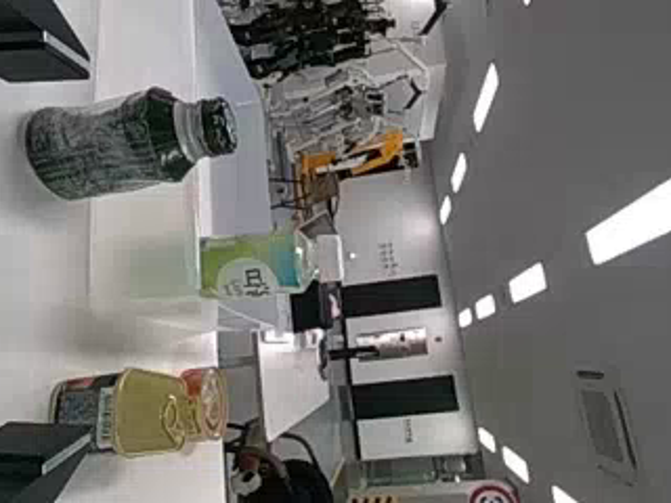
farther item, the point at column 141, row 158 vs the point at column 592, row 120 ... the point at column 592, row 120
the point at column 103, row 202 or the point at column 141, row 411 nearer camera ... the point at column 141, row 411
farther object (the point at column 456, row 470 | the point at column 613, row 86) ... the point at column 456, row 470
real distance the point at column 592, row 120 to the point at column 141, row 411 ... 3.68 m
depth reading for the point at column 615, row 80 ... 2.97 m
